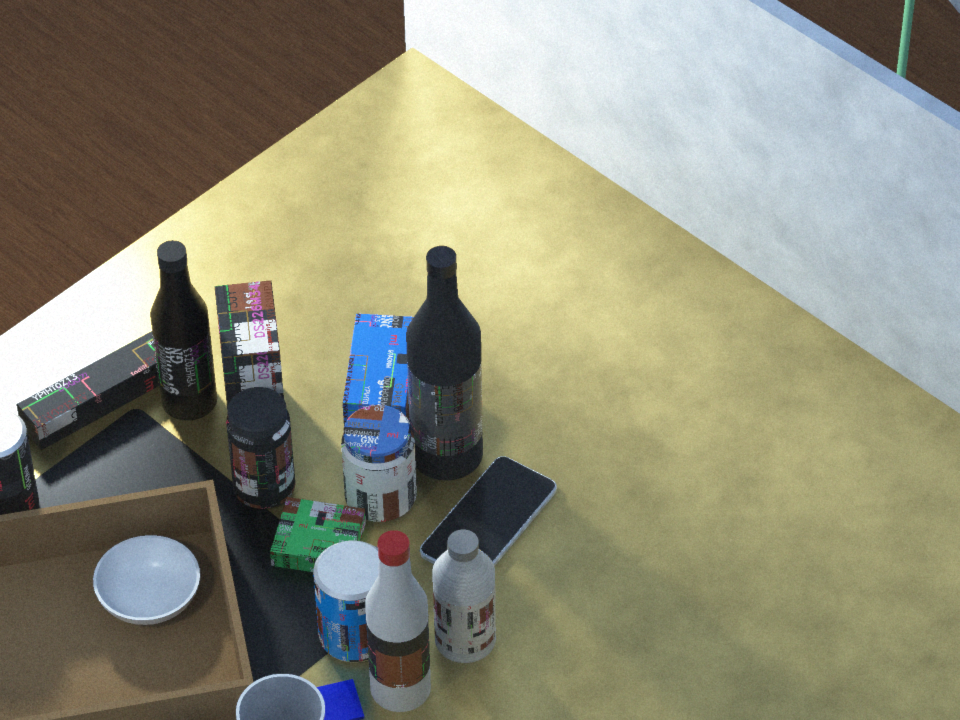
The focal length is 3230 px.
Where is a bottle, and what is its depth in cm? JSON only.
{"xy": [464, 600], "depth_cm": 313.7}
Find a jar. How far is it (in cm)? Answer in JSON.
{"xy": [260, 447], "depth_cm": 326.6}
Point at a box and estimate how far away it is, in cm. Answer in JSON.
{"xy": [313, 531], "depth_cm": 329.4}
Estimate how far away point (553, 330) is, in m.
3.507
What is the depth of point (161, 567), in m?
3.284
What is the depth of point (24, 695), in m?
3.190
